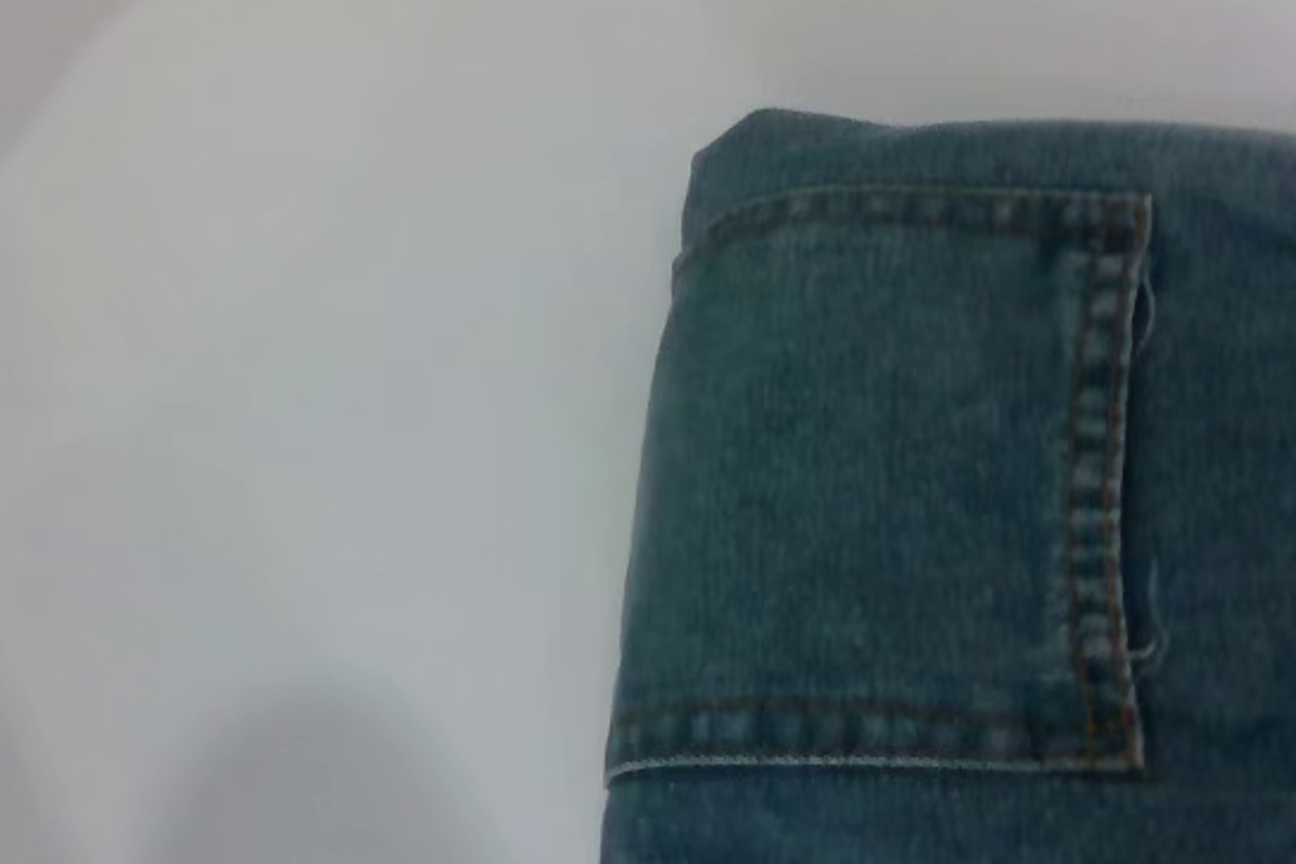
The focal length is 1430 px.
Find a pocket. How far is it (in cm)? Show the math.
Pixel: (877, 573)
Opposite edges: (643, 480), (1122, 487)
Span in pixels = sqrt((1122 - 643)^2 + (487 - 480)^2) = 479 px
True span ≈ 8.7 cm
Depth = focal length * true span / span in pixels = 1430 * 8.7 / 479 = 26.0 cm
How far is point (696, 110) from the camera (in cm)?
33.9
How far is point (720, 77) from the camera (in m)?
0.340
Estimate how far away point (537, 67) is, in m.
0.357
